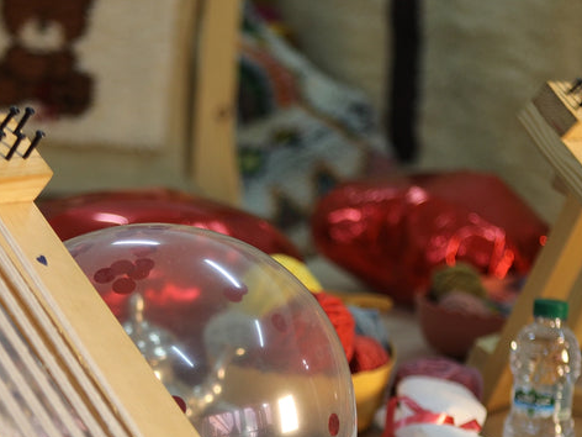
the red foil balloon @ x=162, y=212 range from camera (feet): 6.8
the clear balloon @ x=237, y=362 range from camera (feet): 4.4
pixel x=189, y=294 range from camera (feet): 4.4
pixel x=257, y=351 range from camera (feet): 4.4
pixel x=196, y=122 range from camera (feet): 9.5
